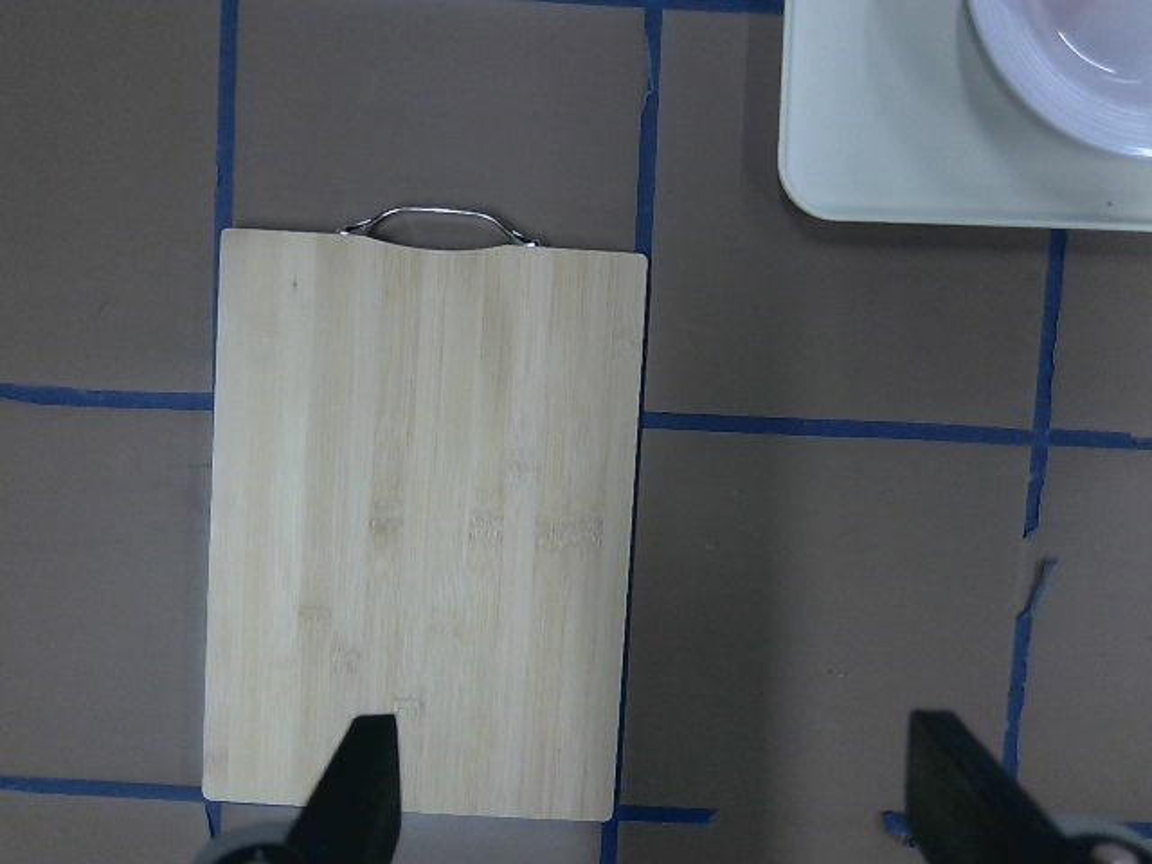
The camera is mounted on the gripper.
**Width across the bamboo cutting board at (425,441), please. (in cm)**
24.3cm.

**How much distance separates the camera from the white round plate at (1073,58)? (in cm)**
47.6cm.

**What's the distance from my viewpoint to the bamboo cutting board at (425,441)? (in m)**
0.482m.

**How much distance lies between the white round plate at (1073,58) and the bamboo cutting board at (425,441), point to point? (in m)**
0.432m.

